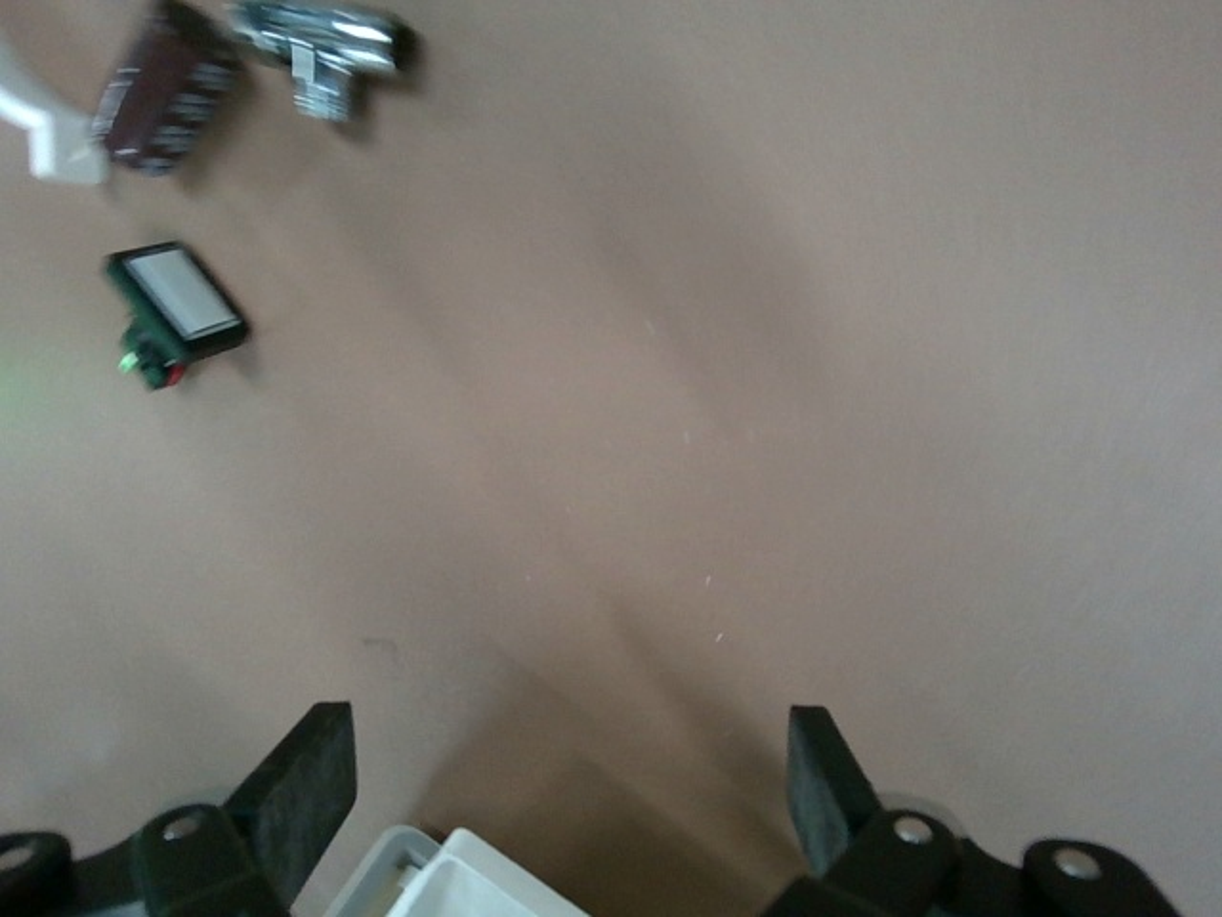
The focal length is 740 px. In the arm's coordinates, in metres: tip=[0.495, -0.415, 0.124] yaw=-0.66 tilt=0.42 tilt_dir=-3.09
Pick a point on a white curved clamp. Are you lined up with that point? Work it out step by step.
White curved clamp: at (65, 153)
Going straight down, the gripper lands at: (700, 512)
Gap right in the image: about -0.266 m
Gap up in the image: about 0.135 m
Image right, in the arm's axes = (cos(yaw), sin(yaw)) = (cos(-0.66), sin(-0.66)) = (0.790, -0.613)
Image up, in the arm's axes = (-sin(yaw), cos(yaw)) = (0.613, 0.790)
Move = gap right * image right + gap up * image up = -0.266 * (0.790, -0.613) + 0.135 * (0.613, 0.790) = (-0.127, 0.270) m
Goal = tip + move = (0.495, -0.415) + (-0.127, 0.270) = (0.368, -0.145) m
Distance to move = sqrt((-0.127)^2 + 0.270^2) = 0.298 m
Lined up (within 0.02 m)? 0.298 >= 0.02, so no
